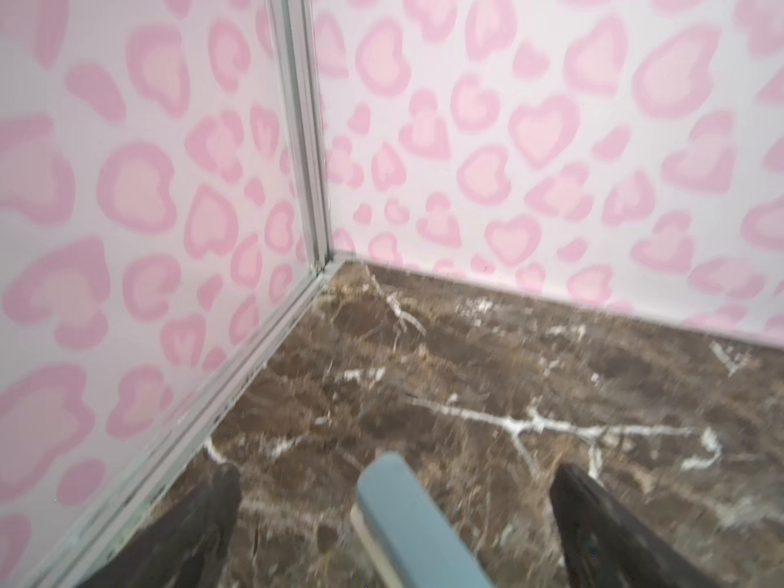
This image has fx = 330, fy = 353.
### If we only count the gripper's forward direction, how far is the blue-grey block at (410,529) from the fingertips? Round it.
Roughly 5 centimeters ahead of the tips.

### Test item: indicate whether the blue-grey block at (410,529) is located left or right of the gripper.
Pretty sure it's right.

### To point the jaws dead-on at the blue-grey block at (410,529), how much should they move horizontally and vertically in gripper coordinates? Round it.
Go 1 centimeter to the right and 10 centimeters down.

